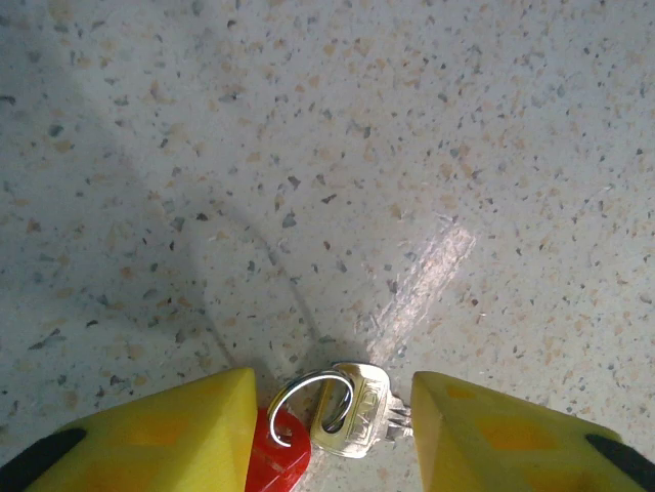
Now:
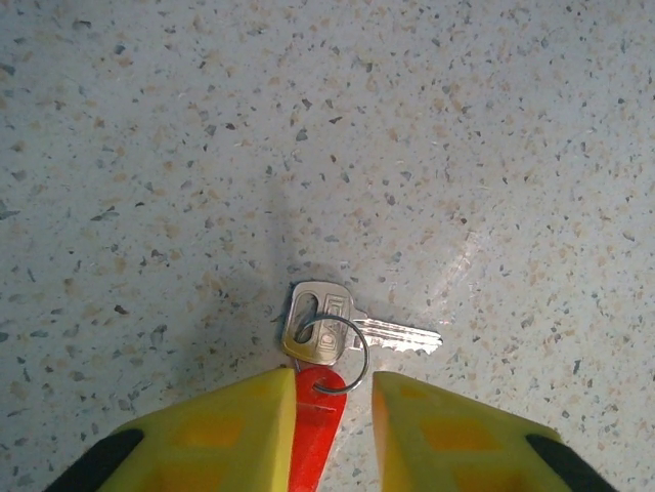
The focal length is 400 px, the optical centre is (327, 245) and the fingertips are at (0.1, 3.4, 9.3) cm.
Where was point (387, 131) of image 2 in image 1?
[389, 207]
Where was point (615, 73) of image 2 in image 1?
[634, 121]
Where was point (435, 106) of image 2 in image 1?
[443, 172]
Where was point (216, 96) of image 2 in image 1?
[183, 181]
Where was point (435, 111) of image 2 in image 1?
[442, 179]
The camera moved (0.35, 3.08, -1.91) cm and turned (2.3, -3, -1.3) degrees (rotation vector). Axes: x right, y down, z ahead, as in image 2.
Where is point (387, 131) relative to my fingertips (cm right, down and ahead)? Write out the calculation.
In image 1: (389, 207)
Lens distortion: small
With the camera's turn undone = (389, 207) rotated by (-2.3, 3, 1.3) degrees = (411, 225)
Shift in y = 225 − 131 = 94 px
Pixels from centre = 225 − 245 = -20 px
Depth = (focal length × move down − pixels from centre × move ahead) / shift = (400 × 3.08 − (-20) × (-1.91)) / 94 = (1232 − 38.2) / 94 = 1193.8 / 94 = 12.7 cm
Right of the camera = (x − centre x) × depth / focal length = (387 − 327) × 12.7 / 400 = 1.9 cm
Down from the camera = (y − centre y) × depth / focal length = (131 − 245) × 12.7 / 400 = -3.6 cm
Offset = (right, down, depth) − fingertips = (1.9, -3.6, 12.7) − (0.1, 3.4, 9.3) = (1.8, -7.0, 3.4) cm
If I closed now, would that point be between the fingertips? no
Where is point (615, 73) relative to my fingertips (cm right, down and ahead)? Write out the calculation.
In image 1: (634, 121)
Lens distortion: small
With the camera's turn undone = (634, 121) rotated by (-2.3, 3, 1.3) degrees = (668, 141)
Shift in y = 141 − 73 = 68 px
Pixels from centre = 141 − 245 = -104 px
Depth = (focal length × move down − pixels from centre × move ahead) / shift = (400 × 3.08 − (-104) × (-1.91)) / 68 = (1232 − 198.64) / 68 = 1033.36 / 68 = 15.2 cm
Right of the camera ≈ 11.1 cm
Down from the camera ≈ -6.6 cm
Offset = (right, down, depth) − fingertips = (11.1, -6.6, 15.2) − (0.1, 3.4, 9.3) = (11.0, -10.0, 5.9) cm
If I closed now, would that point be between the fingertips? no
